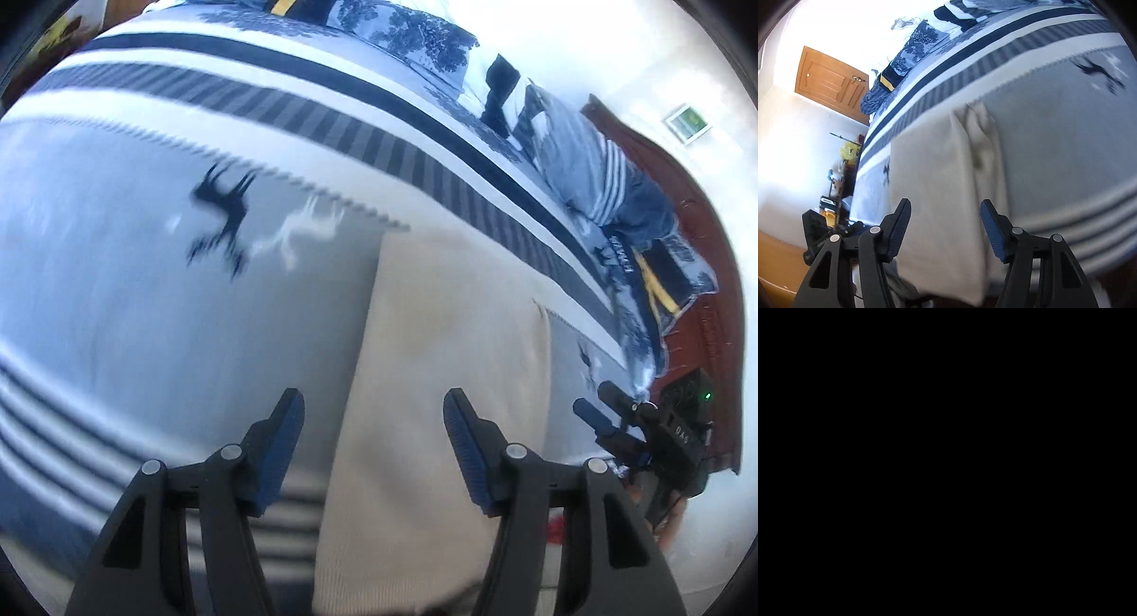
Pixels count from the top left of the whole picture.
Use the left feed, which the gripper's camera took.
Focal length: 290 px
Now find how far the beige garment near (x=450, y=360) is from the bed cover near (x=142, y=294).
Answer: 0.246 meters
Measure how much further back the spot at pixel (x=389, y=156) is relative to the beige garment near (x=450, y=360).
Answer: 0.084 meters
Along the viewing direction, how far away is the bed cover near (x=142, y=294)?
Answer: 0.148 meters
